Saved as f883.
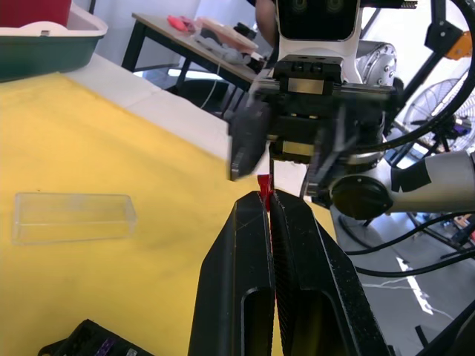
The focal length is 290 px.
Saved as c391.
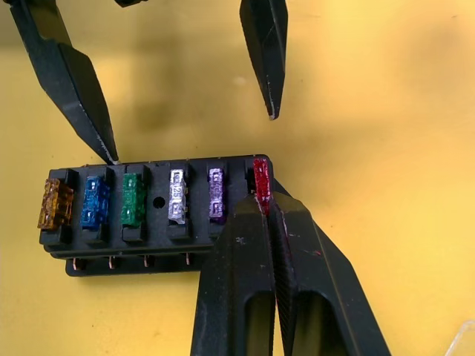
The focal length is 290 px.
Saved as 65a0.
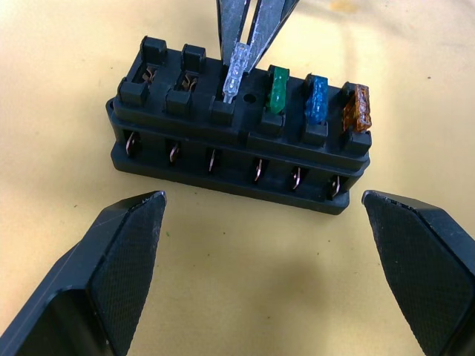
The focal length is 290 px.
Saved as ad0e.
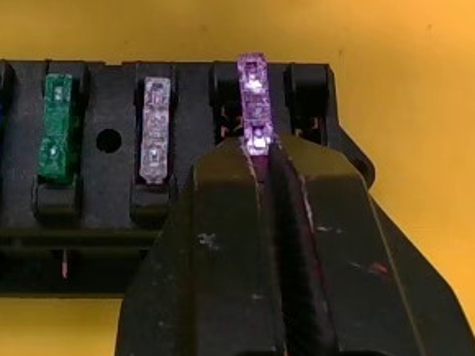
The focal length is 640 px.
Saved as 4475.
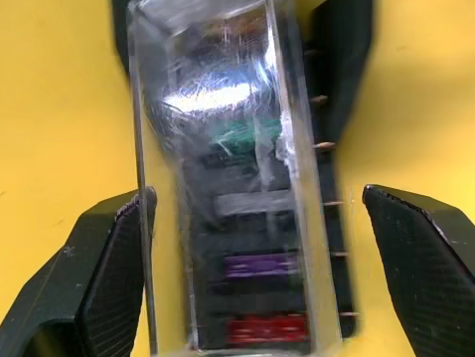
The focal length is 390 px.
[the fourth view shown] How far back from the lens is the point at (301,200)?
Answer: 7.7 centimetres.
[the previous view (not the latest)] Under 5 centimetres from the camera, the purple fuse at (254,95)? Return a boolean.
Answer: False
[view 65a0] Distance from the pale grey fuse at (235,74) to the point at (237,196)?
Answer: 4.9 centimetres.
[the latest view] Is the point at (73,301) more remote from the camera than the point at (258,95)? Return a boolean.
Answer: False
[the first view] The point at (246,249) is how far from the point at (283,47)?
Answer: 14.4 centimetres.
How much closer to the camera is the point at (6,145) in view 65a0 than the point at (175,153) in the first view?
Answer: 33.9 centimetres.
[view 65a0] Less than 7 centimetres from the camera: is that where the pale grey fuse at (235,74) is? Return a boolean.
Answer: False
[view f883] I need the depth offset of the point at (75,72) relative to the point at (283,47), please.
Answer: 38.5 centimetres.
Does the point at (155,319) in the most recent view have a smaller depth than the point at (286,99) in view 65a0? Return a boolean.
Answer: True
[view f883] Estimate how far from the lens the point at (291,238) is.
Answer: 6.9 centimetres.
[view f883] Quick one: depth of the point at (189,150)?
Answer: 48.6 centimetres.
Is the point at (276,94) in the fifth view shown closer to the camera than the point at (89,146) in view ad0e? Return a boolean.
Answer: True
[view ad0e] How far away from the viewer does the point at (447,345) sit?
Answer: 6.5 centimetres.
